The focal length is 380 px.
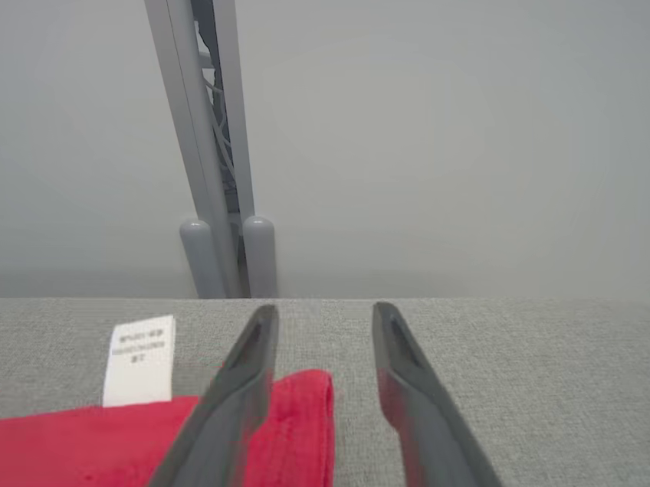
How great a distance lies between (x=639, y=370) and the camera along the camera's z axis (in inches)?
6.95

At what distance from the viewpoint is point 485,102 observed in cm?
33.6

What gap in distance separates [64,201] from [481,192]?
1.375 feet

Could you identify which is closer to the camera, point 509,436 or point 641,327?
point 509,436

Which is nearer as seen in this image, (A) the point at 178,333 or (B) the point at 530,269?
(A) the point at 178,333

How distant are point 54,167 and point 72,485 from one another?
32.0 centimetres

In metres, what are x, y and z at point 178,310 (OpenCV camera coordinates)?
(-0.082, 0.037, 0.208)

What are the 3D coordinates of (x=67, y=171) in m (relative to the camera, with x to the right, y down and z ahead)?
(-0.243, -0.067, 0.359)

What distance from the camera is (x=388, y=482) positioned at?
130mm

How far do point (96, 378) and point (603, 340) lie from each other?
250 mm

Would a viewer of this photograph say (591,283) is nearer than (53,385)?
No

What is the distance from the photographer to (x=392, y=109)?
13.21 inches

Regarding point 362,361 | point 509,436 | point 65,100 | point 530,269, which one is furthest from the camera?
point 530,269

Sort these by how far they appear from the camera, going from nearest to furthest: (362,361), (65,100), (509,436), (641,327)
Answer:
(509,436)
(362,361)
(641,327)
(65,100)

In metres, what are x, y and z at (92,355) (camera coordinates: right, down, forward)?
(-0.112, 0.054, 0.175)

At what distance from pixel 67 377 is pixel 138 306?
5.4cm

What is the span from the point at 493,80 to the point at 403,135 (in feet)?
0.27

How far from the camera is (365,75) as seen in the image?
1.062ft

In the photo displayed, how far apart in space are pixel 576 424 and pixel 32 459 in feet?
0.72

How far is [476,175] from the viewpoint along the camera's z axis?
38.0cm

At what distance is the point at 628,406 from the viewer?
16.0cm

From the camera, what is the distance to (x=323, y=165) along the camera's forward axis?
1.259 feet

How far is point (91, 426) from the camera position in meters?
0.14
